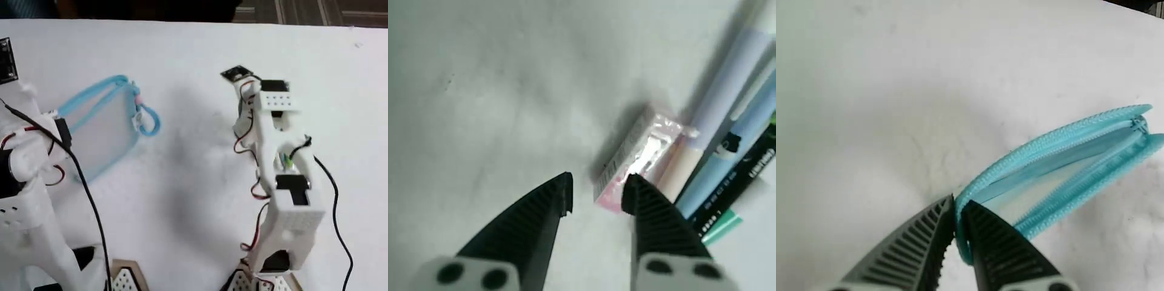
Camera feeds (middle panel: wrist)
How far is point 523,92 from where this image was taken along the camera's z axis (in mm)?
147

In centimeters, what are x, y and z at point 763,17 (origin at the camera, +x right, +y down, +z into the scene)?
(8.1, -5.9, 12.5)

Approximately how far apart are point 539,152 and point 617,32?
7.7 cm

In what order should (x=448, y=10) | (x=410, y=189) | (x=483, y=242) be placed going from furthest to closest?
(x=410, y=189) → (x=448, y=10) → (x=483, y=242)

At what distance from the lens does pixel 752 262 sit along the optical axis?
197 mm

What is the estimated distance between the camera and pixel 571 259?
19.7cm

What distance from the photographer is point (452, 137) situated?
0.160 meters

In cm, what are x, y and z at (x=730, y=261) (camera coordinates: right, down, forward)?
(10.2, 8.3, 19.6)

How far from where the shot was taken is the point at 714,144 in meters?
0.158

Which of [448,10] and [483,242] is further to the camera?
[448,10]

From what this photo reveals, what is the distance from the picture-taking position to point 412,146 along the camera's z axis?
162 mm

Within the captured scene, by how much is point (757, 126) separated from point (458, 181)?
0.578 ft

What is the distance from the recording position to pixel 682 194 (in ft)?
0.563

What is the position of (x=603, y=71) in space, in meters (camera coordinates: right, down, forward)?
(0.008, -0.038, 0.139)

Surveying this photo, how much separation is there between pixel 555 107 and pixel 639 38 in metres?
0.055

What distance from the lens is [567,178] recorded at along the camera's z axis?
0.428ft

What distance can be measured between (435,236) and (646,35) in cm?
18.7

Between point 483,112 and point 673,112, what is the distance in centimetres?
10.4

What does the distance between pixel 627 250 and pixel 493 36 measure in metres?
0.158

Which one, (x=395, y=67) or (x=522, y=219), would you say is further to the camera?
(x=395, y=67)

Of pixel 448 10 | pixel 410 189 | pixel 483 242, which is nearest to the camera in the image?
pixel 483 242

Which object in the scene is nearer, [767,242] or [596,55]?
[596,55]

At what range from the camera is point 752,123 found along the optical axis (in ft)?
0.480
